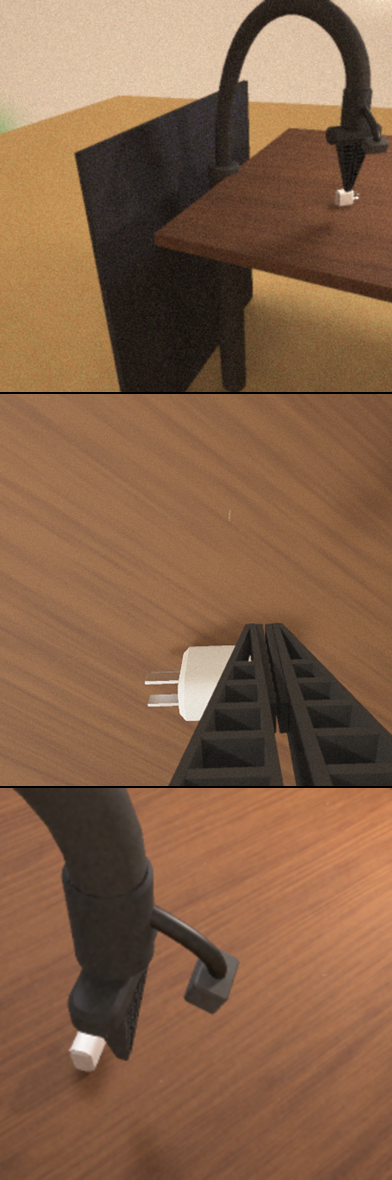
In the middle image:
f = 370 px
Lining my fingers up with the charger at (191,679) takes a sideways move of 3 centimetres left.
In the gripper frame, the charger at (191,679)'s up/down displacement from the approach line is 4 centimetres down.
